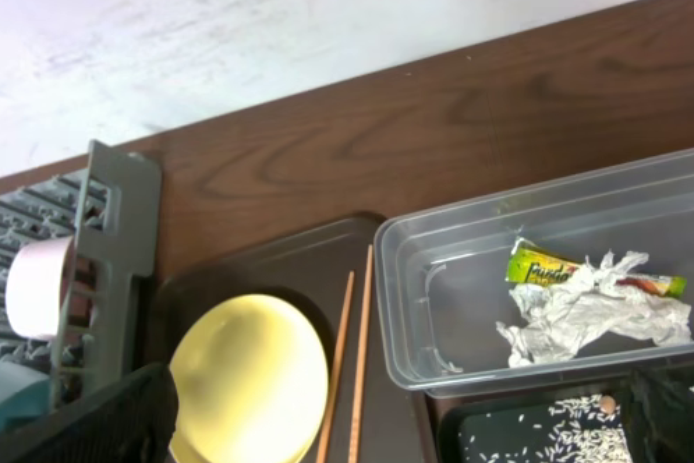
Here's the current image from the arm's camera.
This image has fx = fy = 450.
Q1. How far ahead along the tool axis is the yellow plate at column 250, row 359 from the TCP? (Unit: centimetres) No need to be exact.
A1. 30 cm

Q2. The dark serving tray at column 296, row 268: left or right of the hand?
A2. left

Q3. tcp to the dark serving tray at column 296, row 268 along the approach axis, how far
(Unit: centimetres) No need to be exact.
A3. 36 cm

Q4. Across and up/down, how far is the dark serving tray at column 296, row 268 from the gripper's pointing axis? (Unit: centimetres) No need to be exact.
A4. 11 cm to the left and 16 cm down

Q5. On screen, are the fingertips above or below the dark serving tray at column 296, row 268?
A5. below

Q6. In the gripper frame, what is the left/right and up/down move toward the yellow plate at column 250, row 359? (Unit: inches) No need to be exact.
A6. 6 in to the left and 9 in down

